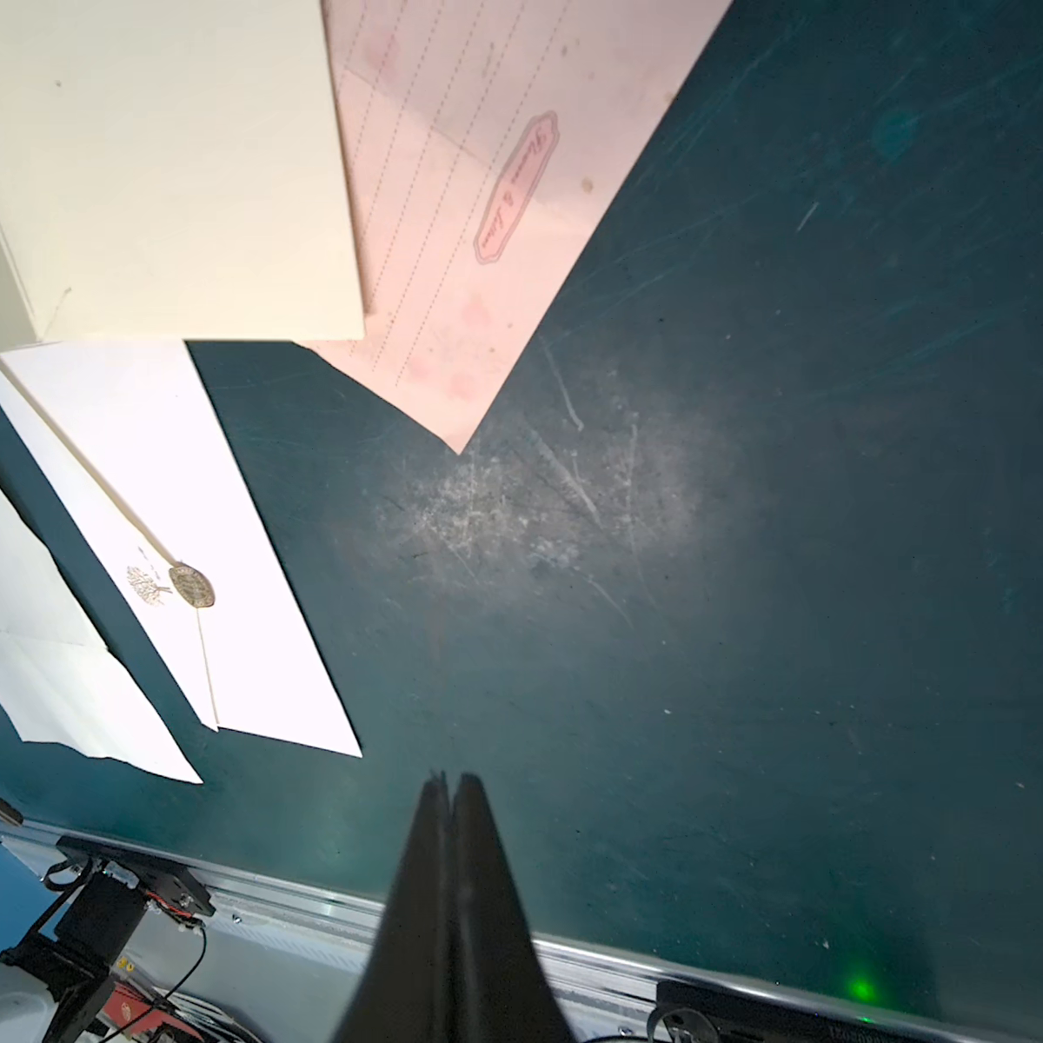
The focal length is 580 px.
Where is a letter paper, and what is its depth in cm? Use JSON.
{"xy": [472, 270], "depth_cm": 15.1}
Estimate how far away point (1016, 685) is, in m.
0.162
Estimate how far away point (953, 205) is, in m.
0.114
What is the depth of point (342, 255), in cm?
16.2
